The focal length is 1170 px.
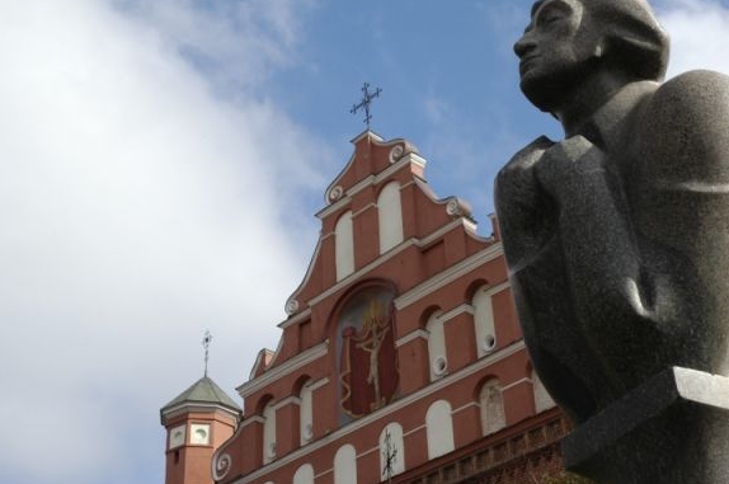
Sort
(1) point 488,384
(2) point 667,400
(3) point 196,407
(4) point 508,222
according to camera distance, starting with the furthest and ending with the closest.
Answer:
(3) point 196,407
(1) point 488,384
(4) point 508,222
(2) point 667,400

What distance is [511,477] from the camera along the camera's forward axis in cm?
1787

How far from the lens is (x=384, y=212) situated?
23010 mm

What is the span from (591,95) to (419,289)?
17.6 m

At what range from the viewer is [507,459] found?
58.9 ft

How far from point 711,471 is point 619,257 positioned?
62cm

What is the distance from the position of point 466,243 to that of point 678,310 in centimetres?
1796

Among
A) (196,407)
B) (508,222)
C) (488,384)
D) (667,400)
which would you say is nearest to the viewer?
(667,400)

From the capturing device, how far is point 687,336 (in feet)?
10.2

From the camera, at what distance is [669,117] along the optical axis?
3.25 meters

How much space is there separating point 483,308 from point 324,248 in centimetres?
493

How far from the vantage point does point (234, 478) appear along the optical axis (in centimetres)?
2339

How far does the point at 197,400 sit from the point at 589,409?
1132 inches

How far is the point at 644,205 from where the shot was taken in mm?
3258

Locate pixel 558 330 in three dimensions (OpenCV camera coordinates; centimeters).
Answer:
(57, 26, 344)

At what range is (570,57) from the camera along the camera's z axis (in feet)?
12.0

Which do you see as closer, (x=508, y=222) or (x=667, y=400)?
(x=667, y=400)

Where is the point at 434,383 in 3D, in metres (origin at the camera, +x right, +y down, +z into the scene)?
(1.20, 2.39, 19.90)

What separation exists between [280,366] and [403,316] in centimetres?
348

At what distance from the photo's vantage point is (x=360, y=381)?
21785 millimetres

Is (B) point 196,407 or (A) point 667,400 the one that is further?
(B) point 196,407

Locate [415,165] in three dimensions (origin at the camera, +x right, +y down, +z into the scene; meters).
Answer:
(1.01, -1.50, 23.08)

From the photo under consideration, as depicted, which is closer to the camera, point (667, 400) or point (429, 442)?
point (667, 400)
